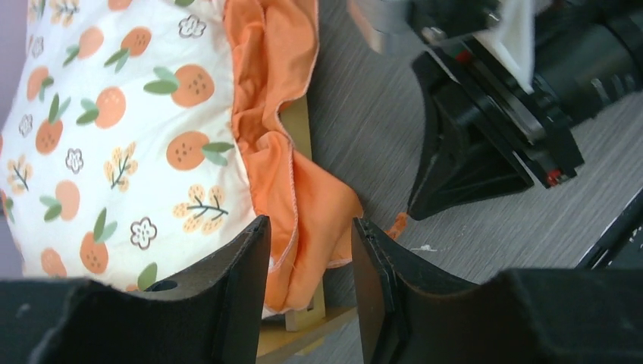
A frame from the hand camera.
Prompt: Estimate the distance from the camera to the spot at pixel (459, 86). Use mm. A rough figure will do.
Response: 149

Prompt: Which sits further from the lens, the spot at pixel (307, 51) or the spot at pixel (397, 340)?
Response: spot at pixel (307, 51)

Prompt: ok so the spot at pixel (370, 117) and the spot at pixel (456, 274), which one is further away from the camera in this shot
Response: spot at pixel (370, 117)

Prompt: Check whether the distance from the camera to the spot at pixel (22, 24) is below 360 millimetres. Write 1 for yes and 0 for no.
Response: 0

